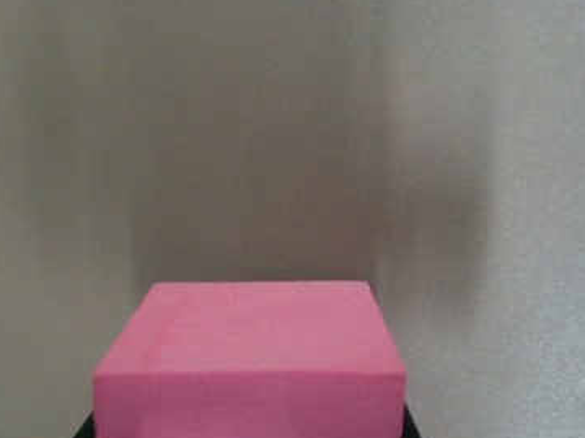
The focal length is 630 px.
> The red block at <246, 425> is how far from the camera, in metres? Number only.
0.118
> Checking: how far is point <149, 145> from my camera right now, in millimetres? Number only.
187
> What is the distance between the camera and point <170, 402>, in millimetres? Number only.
118
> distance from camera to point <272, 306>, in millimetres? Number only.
153
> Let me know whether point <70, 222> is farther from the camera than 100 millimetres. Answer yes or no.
Yes
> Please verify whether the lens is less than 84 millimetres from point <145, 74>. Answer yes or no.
No
